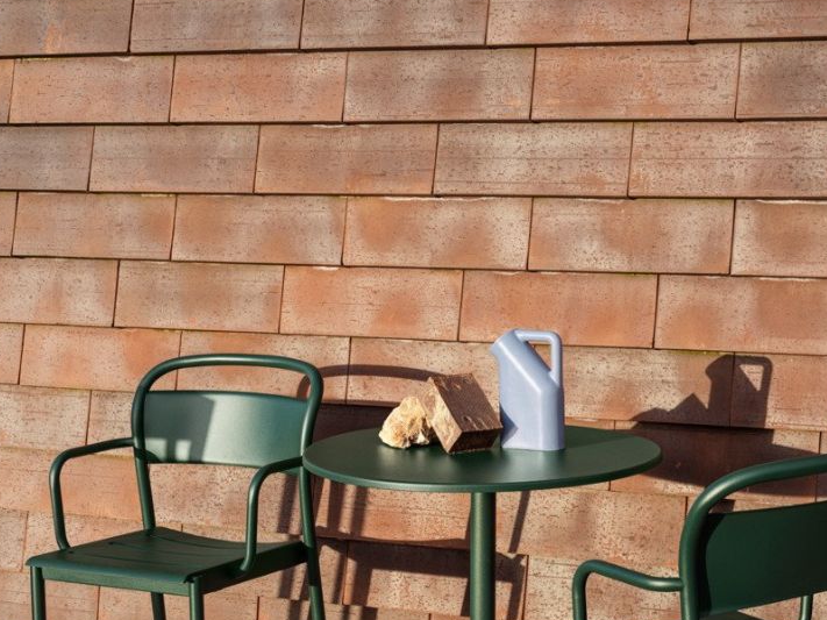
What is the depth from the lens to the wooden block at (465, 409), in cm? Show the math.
Edge pixels: (464, 374), (464, 452)
Actual size across the view ≈ 15.1 cm
Size in the image = 452 − 374 = 78 px
Focal length ≈ 1390 px
Depth = focal length × actual size ÷ size in the image = 1390 × 15.1 ÷ 78 = 269.1 cm
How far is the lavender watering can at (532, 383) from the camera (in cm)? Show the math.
Edge pixels: (526, 329), (530, 451)
Actual size across the view ≈ 23.7 cm
Size in the image = √((530 − 526)² + (451 − 329)²) = 122 px
Depth = focal length × actual size ÷ size in the image = 1390 × 23.7 ÷ 122 = 270.0 cm
